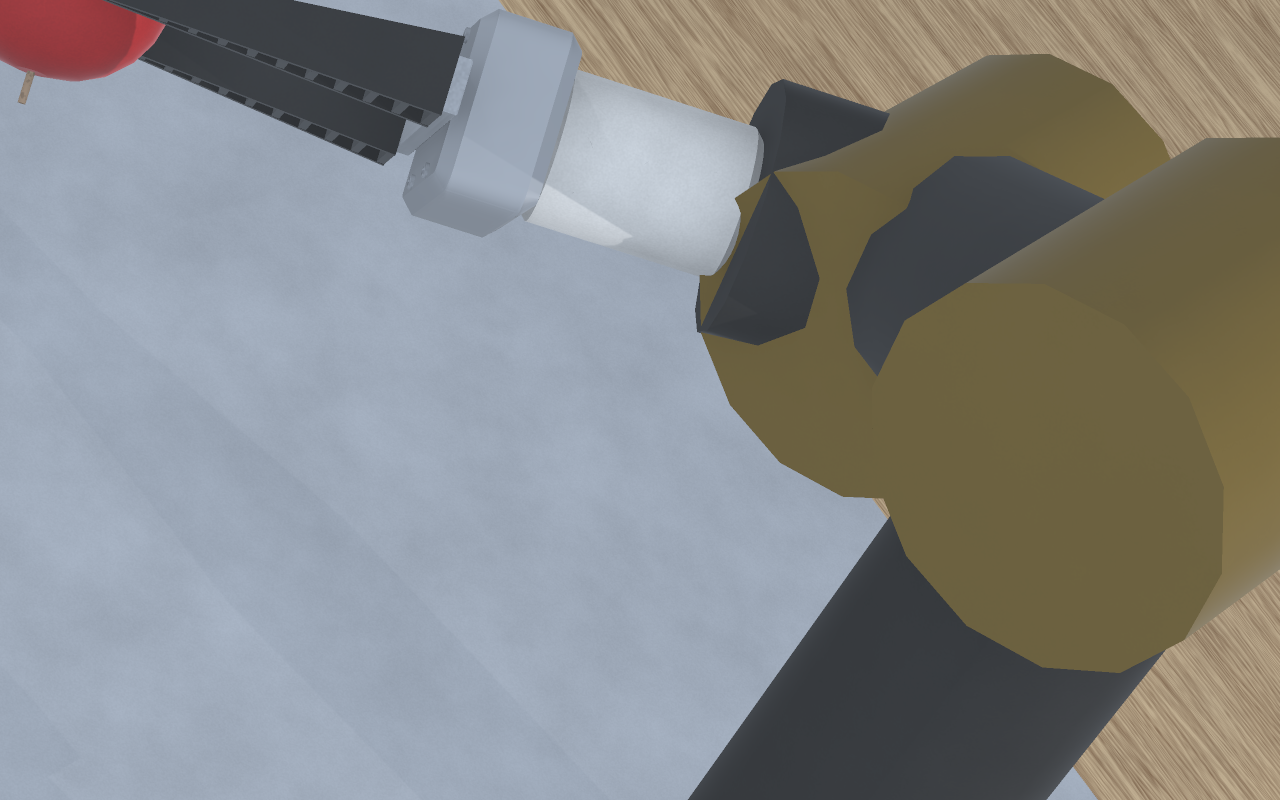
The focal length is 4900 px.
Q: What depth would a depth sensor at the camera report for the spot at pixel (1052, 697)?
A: 4.4 feet from the camera.
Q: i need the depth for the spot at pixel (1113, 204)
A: The camera is 4.3 feet from the spot at pixel (1113, 204).
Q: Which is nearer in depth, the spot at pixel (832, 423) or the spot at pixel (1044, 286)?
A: The nearer one is the spot at pixel (1044, 286).
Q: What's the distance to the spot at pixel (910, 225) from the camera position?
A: The depth is 4.8 feet.
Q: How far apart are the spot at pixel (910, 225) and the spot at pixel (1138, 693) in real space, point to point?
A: Straight line: 5.8 feet.
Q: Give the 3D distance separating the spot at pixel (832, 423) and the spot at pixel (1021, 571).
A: I'd say 0.8 feet.
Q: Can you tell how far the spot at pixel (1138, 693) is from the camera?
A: The spot at pixel (1138, 693) sits about 10.5 feet away.
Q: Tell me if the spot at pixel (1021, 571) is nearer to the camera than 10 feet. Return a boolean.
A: True
